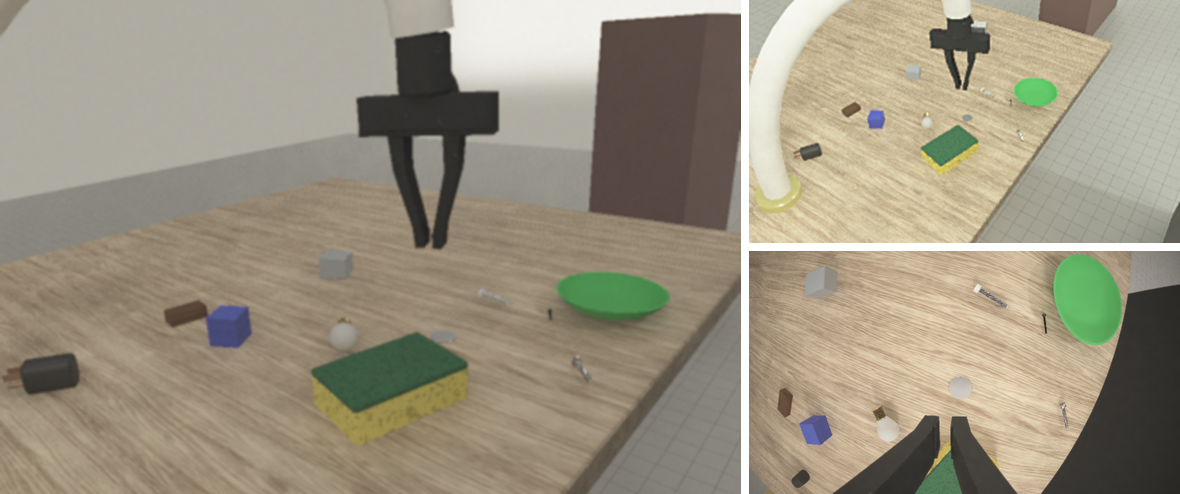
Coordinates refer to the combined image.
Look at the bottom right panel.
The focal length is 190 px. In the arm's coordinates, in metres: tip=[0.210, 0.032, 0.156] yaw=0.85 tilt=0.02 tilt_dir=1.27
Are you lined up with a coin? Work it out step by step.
Coin: pixel (960, 387)
Going straight down, the gripper lands at: (952, 390)
Gap right in the picture ≈ 0.009 m
Gap up in the picture ≈ 0.004 m
Picture right, in the arm's axes = (cos(yaw), sin(yaw)) = (cos(0.85), sin(0.85)) = (0.660, 0.751)
Picture up, in the arm's axes = (-sin(yaw), cos(yaw)) = (-0.751, 0.660)
Move = gap right × picture right + gap up × picture up = 0.009 × (0.660, 0.751) + 0.004 × (-0.751, 0.660) = (0.003, 0.009) m
Target = tip + move = (0.210, 0.032) + (0.003, 0.009) = (0.213, 0.041) m
Length of the move = √(0.003² + 0.009²) = 0.009 m
Lined up (within 0.02 m)? 0.009 < 0.02, so yes
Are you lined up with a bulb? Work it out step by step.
Bulb: pixel (885, 425)
Going straight down, the gripper lands at: (952, 390)
Gap right in the picture ≈ -0.075 m
Gap up in the picture ≈ -0.037 m
Picture right, in the arm's axes = (cos(yaw), sin(yaw)) = (cos(0.85), sin(0.85)) = (0.660, 0.751)
Picture up, in the arm's axes = (-sin(yaw), cos(yaw)) = (-0.751, 0.660)
Move = gap right × picture right + gap up × picture up = -0.075 × (0.660, 0.751) + (-0.037) × (-0.751, 0.660) = (-0.022, -0.081) m
Target = tip + move = (0.210, 0.032) + (-0.022, -0.081) = (0.188, -0.049) m
Length of the move = √((-0.022)² + (-0.081)²) = 0.084 m
Lined up (within 0.02 m)? 0.084 ≥ 0.02, so no
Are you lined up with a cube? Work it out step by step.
Cube: pixel (815, 430)
Going straight down, the gripper lands at: (952, 390)
Gap right in the picture ≈ -0.184 m
Gap up in the picture ≈ -0.055 m
Picture right, in the arm's axes = (cos(yaw), sin(yaw)) = (cos(0.85), sin(0.85)) = (0.660, 0.751)
Picture up, in the arm's axes = (-sin(yaw), cos(yaw)) = (-0.751, 0.660)
Move = gap right × picture right + gap up × picture up = -0.184 × (0.660, 0.751) + (-0.055) × (-0.751, 0.660) = (-0.080, -0.174) m
Target = tip + move = (0.210, 0.032) + (-0.080, -0.174) = (0.130, -0.142) m
Length of the move = √((-0.080)² + (-0.174)²) = 0.192 m
Lined up (within 0.02 m)? 0.192 ≥ 0.02, so no
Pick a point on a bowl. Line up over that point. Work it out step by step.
Bowl: pixel (1088, 299)
Going straight down, the gripper lands at: (952, 390)
Gap right in the picture ≈ 0.168 m
Gap up in the picture ≈ 0.117 m
Picture right, in the arm's axes = (cos(yaw), sin(yaw)) = (cos(0.85), sin(0.85)) = (0.660, 0.751)
Picture up, in the arm's axes = (-sin(yaw), cos(yaw)) = (-0.751, 0.660)
Move = gap right × picture right + gap up × picture up = 0.168 × (0.660, 0.751) + 0.117 × (-0.751, 0.660) = (0.023, 0.203) m
Target = tip + move = (0.210, 0.032) + (0.023, 0.203) = (0.233, 0.235) m
Length of the move = √(0.023² + 0.203²) = 0.204 m
Lined up before the move (within 0.02 m)? 0.204 ≥ 0.02, so no
